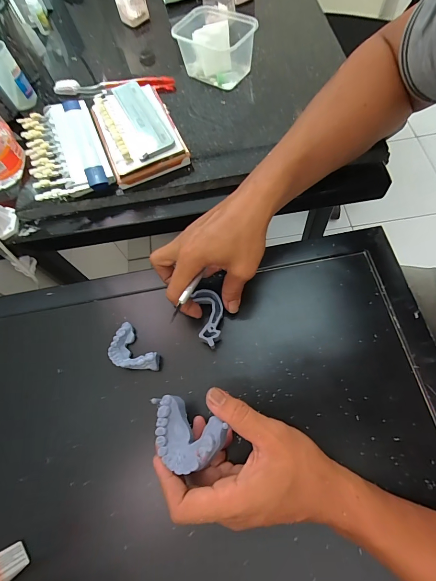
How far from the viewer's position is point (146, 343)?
379 mm

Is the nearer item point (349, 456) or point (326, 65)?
point (349, 456)

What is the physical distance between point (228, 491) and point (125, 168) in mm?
353

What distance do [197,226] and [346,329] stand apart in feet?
0.688

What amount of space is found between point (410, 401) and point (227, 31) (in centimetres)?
51.9

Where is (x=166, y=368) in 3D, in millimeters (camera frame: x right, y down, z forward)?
(-62, 92, 365)

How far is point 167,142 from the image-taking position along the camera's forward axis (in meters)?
0.375

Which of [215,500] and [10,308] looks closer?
[215,500]

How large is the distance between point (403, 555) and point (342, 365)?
16.0 cm

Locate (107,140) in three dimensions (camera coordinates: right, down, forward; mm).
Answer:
(-144, -196, 393)

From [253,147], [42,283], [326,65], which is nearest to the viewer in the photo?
[253,147]

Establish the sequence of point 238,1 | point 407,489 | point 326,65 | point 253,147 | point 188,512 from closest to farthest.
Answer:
point 188,512 → point 407,489 → point 253,147 → point 326,65 → point 238,1

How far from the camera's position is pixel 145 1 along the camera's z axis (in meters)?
0.514

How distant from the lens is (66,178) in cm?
37.8

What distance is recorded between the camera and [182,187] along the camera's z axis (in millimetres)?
382

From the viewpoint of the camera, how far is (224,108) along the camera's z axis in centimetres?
42.4

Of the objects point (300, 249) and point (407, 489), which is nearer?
point (407, 489)

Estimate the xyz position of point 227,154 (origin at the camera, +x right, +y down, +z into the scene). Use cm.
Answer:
(1.2, -17.6, 39.1)

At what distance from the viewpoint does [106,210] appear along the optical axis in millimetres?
403

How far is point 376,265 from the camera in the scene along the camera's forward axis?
0.388 metres

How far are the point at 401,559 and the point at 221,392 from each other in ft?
0.587

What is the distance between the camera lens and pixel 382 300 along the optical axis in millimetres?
369

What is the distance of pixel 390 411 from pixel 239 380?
160 mm
